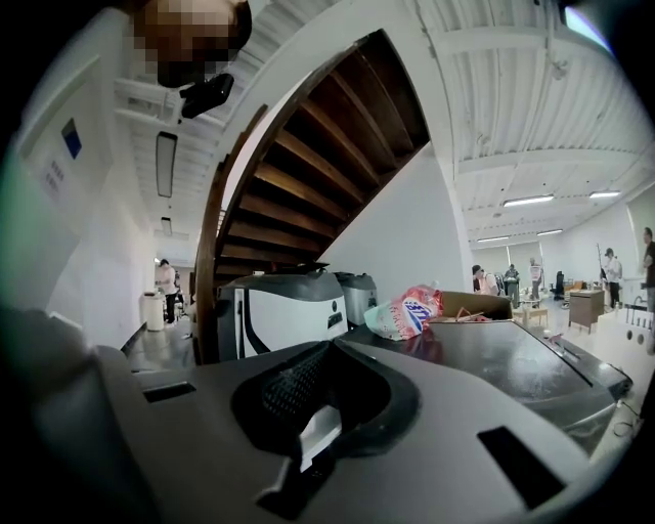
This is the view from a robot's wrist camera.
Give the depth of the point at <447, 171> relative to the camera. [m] Approximately 1.696 m.
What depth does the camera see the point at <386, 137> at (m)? The point at <386, 137> sits about 1.330 m away.
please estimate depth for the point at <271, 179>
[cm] Roughly 111.4 cm.
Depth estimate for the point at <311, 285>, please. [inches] The point at <311, 285> sits about 26.3 in away.
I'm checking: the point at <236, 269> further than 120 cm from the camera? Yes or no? yes
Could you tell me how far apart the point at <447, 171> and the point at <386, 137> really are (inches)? I get 43.8 in.
